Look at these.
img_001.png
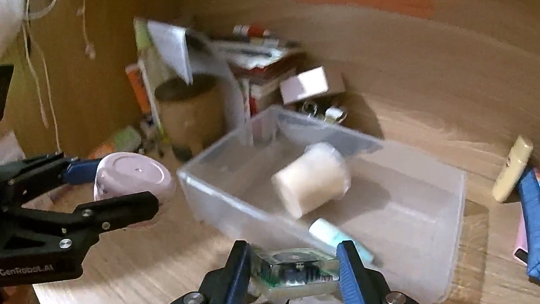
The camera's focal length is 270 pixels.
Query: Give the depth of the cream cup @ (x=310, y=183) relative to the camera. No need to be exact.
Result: Approximately 10 in
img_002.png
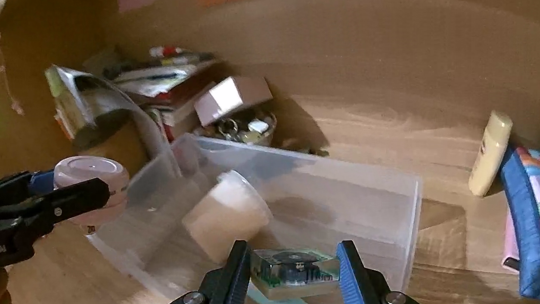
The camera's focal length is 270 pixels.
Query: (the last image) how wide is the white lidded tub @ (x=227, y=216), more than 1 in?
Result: Yes
